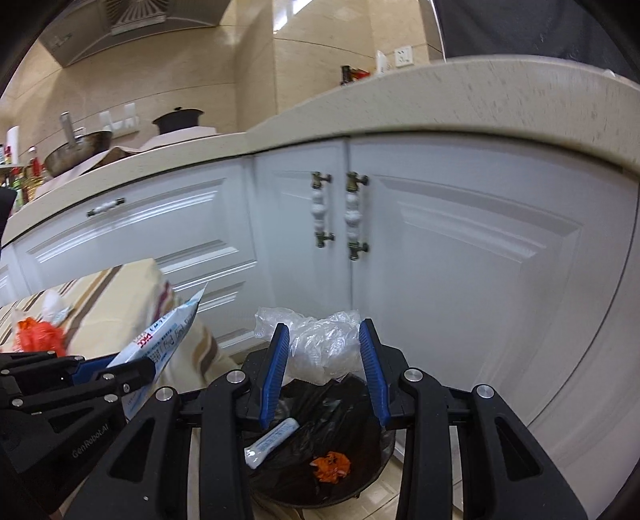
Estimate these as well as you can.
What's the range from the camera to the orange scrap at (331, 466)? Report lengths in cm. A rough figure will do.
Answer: 32 cm
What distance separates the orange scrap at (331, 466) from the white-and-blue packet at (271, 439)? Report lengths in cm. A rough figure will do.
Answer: 11 cm
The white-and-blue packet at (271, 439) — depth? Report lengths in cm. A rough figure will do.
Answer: 34 cm
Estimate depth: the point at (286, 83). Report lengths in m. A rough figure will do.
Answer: 0.62 m
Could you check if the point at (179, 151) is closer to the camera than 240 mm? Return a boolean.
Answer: false
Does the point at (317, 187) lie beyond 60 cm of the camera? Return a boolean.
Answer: false
